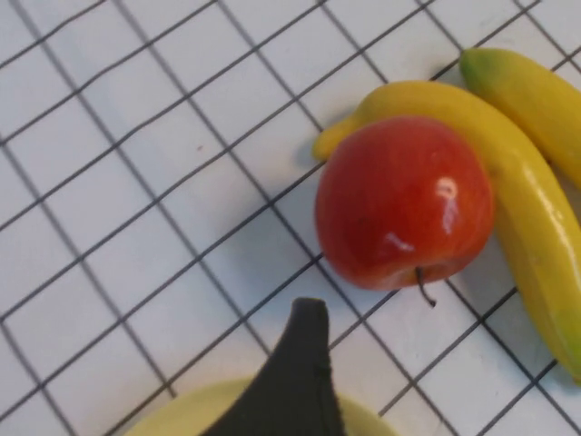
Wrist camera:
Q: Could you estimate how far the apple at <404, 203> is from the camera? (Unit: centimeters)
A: 22.0 centimeters
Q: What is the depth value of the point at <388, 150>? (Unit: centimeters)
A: 22.6 centimeters
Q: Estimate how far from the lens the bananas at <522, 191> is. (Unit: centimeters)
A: 26.0 centimeters
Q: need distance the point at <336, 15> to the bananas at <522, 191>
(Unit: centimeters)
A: 15.2 centimeters
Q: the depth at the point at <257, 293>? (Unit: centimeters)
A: 29.1 centimeters
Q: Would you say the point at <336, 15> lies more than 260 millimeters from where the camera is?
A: Yes
